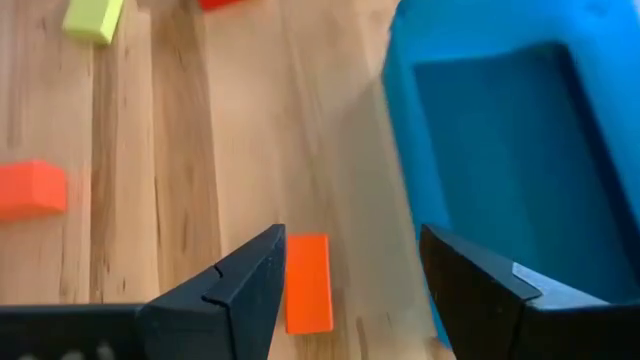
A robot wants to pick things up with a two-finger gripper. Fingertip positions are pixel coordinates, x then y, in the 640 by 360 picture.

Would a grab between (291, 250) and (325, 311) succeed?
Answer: No

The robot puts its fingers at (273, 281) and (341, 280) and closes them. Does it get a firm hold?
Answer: Yes

